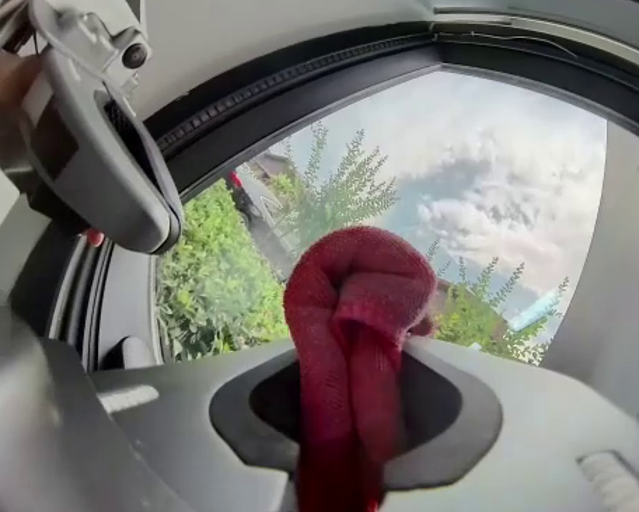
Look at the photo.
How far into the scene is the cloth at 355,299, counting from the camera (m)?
About 0.076 metres from the camera.
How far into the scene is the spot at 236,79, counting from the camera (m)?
About 0.279 metres from the camera.
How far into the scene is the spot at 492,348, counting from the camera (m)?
About 1.471 metres from the camera.
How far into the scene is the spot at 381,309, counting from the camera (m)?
About 0.073 metres from the camera.
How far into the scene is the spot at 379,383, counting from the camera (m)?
About 0.072 metres from the camera.
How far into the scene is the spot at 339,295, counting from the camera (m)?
About 0.082 metres from the camera.
